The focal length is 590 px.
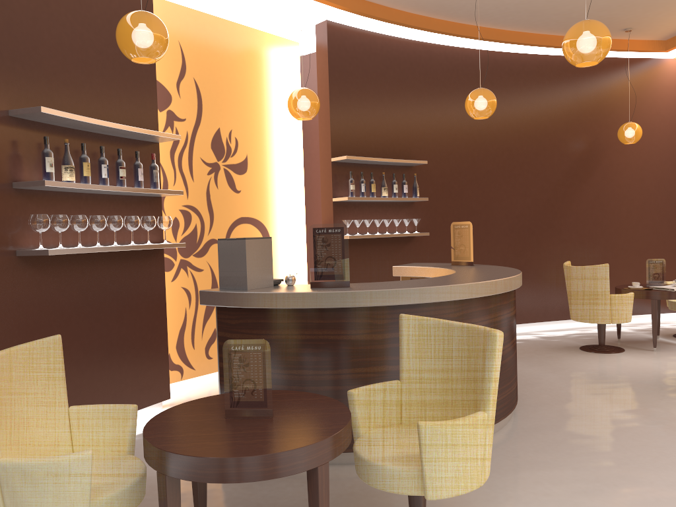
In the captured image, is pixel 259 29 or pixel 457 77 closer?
pixel 259 29

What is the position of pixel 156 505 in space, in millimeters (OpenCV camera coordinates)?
(-990, 1376, 3199)

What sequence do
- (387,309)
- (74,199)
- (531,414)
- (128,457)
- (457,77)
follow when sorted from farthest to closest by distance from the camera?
(457,77)
(531,414)
(74,199)
(387,309)
(128,457)

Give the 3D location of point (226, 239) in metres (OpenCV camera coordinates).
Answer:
(-0.74, -0.09, 3.91)

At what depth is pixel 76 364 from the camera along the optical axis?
4094 millimetres

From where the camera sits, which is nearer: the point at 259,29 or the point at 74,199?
the point at 74,199

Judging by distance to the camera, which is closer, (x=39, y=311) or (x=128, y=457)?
(x=128, y=457)

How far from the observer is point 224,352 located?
252cm

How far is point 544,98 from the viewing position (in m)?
8.09

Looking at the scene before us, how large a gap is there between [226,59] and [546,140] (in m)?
4.48

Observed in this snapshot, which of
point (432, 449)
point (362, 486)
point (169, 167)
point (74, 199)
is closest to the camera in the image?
point (432, 449)

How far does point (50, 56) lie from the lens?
3.93m

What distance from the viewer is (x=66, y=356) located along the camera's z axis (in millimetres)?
4013

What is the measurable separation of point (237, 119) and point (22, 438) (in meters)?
4.52

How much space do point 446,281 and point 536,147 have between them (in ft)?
16.0

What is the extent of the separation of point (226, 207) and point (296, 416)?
164 inches

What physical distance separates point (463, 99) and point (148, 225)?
15.6ft

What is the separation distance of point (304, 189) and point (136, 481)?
574cm

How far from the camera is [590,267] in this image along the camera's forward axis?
21.0ft

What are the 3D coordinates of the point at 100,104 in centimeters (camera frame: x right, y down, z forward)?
(-176, -110, 433)

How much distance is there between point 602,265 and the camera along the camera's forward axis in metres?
6.34

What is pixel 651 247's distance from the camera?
8514 mm

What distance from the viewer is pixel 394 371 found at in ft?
12.0
